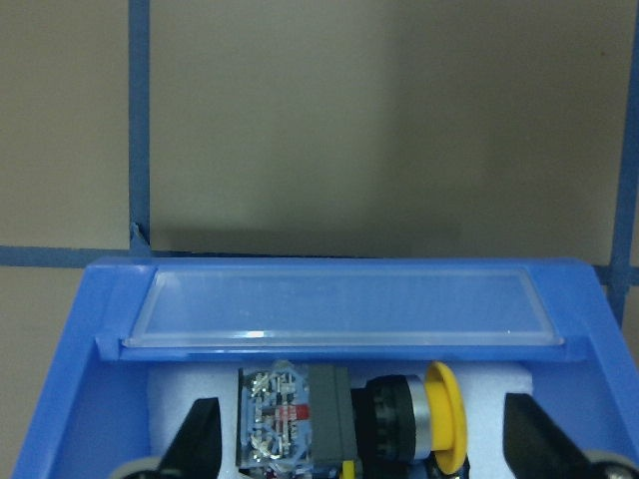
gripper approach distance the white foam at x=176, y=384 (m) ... 0.043
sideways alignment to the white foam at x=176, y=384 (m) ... left 0.077
